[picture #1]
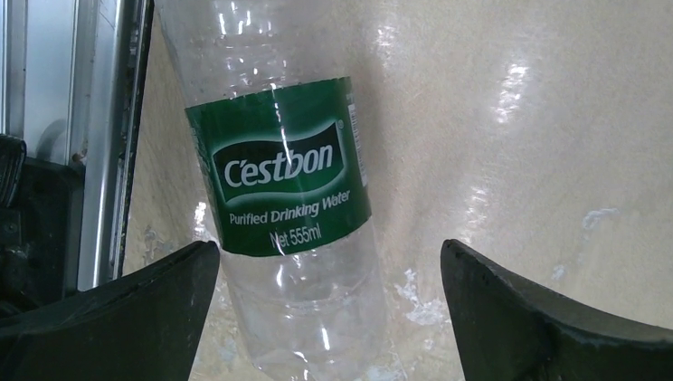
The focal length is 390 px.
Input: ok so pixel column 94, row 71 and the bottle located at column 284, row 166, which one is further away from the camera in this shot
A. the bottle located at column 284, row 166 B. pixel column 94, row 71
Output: B.
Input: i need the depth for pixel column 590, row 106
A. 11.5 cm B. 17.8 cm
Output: B.
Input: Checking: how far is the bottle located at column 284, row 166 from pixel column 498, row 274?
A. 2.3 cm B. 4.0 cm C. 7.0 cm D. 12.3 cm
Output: C.
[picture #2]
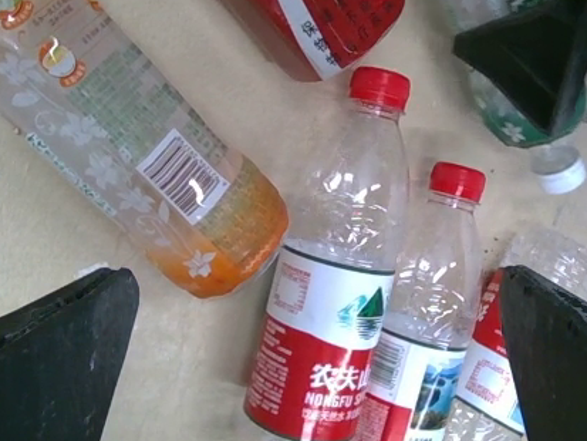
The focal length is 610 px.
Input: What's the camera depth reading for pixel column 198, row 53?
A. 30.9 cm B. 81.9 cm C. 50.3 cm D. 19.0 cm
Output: A.
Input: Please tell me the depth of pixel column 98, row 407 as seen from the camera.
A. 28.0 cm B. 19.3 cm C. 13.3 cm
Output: C.
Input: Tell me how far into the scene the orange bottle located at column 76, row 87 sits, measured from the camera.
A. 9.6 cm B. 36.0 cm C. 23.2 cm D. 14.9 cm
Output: C.
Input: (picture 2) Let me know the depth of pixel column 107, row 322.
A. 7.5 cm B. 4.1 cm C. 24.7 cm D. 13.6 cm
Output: D.
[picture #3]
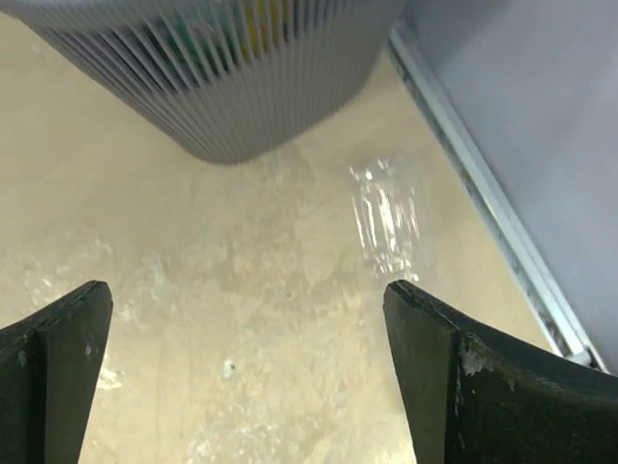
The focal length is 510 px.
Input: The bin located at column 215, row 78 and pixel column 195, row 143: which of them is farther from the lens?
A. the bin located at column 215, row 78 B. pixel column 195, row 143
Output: B.
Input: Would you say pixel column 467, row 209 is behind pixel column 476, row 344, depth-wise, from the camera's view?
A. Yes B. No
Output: A.
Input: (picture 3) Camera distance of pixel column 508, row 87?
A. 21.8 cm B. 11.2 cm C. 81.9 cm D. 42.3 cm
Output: D.
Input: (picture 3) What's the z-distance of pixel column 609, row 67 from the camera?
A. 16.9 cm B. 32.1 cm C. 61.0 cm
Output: B.
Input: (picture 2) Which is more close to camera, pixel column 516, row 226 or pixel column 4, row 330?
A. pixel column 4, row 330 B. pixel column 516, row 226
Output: A.
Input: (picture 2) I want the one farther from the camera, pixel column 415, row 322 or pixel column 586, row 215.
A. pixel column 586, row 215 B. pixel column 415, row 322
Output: A.
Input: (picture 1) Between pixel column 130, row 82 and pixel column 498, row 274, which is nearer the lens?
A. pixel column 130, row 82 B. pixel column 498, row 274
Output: B.
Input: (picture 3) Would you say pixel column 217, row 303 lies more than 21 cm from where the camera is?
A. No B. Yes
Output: B.
